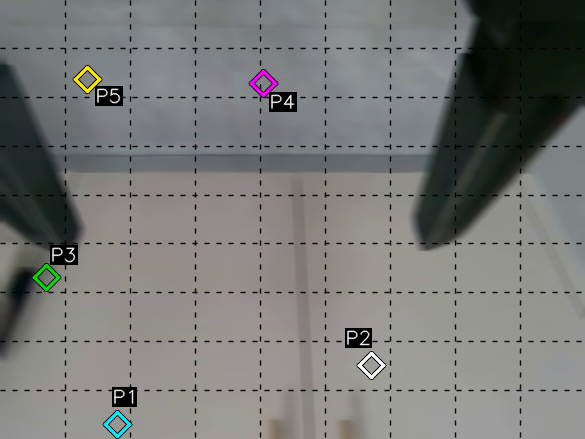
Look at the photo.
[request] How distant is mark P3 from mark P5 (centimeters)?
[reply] 38.1 centimetres
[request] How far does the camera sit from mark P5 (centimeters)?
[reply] 83.0 centimetres
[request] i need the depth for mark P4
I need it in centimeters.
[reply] 85.8 centimetres
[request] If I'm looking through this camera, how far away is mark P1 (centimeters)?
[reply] 53.6 centimetres
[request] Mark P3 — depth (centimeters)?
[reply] 68.1 centimetres
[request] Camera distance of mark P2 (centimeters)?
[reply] 59.5 centimetres
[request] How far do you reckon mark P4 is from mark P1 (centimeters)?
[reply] 61.7 centimetres
